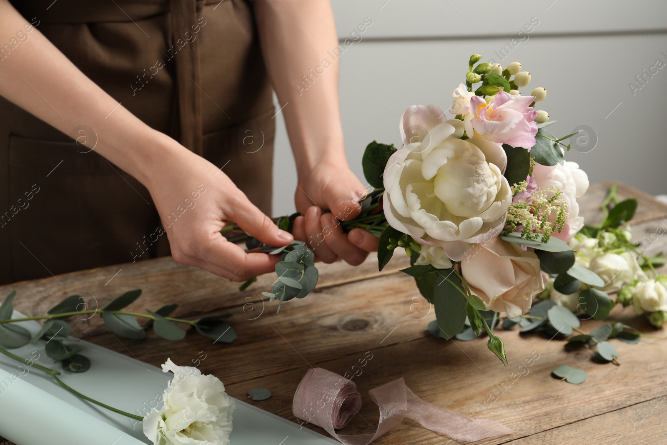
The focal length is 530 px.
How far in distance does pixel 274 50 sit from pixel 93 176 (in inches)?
13.9

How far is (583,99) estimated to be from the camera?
2.26 metres

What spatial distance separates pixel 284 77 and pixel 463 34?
4.22ft

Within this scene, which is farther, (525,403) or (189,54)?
(189,54)

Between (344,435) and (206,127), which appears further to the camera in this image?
(206,127)

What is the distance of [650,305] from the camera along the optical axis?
666 millimetres

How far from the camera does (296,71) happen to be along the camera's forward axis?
842 mm

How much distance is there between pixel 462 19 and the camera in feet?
6.27

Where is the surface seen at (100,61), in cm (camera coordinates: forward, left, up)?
(77, 34, 23)

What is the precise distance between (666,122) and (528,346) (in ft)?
7.41

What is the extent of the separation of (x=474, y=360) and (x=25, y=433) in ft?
1.49

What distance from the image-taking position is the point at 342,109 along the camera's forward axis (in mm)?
1933

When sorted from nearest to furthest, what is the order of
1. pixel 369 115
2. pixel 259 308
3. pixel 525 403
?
1. pixel 525 403
2. pixel 259 308
3. pixel 369 115

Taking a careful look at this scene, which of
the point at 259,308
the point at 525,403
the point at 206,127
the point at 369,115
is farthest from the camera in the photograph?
the point at 369,115

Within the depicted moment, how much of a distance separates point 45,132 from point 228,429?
59 centimetres

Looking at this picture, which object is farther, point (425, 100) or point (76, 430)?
point (425, 100)

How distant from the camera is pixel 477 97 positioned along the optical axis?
44cm

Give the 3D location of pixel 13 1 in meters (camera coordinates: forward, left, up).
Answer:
(0.75, 0.45, 0.31)

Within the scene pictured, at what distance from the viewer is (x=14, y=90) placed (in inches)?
25.5

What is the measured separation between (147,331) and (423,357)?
33 centimetres

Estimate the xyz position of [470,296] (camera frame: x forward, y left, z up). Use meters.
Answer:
(0.49, -0.13, -0.07)

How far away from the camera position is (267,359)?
0.60 metres

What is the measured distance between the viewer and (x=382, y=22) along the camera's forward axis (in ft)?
5.98
